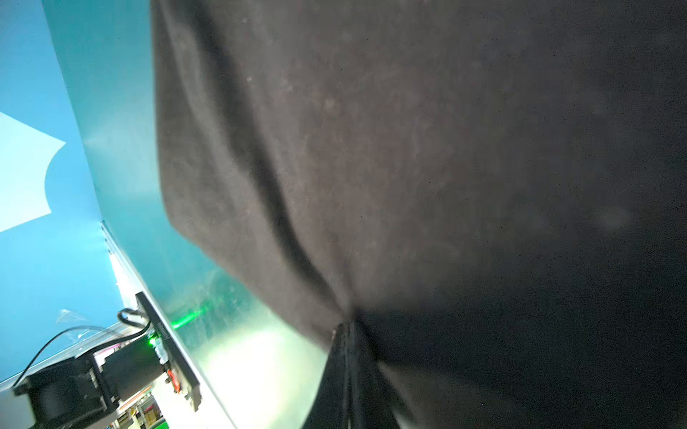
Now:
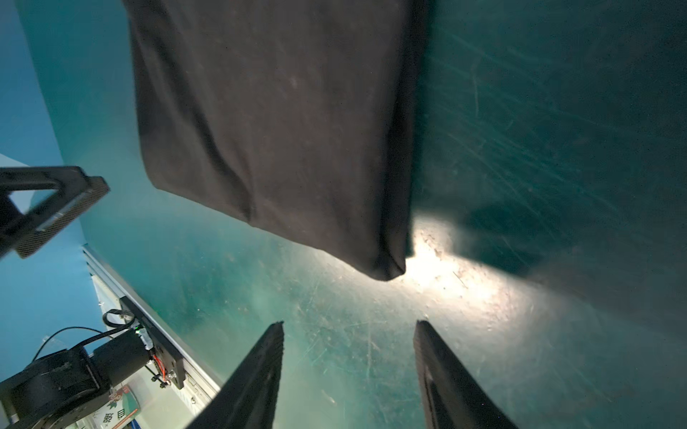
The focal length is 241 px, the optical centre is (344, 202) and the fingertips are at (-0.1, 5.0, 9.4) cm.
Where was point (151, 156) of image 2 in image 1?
[174, 196]
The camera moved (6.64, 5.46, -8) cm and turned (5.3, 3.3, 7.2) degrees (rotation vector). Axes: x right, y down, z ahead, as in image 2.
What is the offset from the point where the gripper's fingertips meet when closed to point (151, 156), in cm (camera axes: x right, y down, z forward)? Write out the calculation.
In image 1: (174, 196)
Lens distortion: small
With the camera's turn undone = (174, 196) rotated by (-5.3, -3.3, -7.2) degrees = (153, 242)
Disparity in y = 242 - 156 = 86 px
Pixels from centre = 242 - 202 = 40 px
Depth = (focal length * move down - pixels from centre * move ahead) / disparity = (241 * 5.46 - 40 * (-8)) / 86 = (1315.86 - (-320)) / 86 = 1635.86 / 86 = 19.0 cm
Right of the camera ~ -15.3 cm
Down from the camera ~ -3.4 cm
Offset = (right, down, depth) - fingertips = (-15.3, -3.4, 19.0) - (-0.1, 5.0, 9.4) = (-15.2, -8.4, 9.6) cm
Between the fingers? no
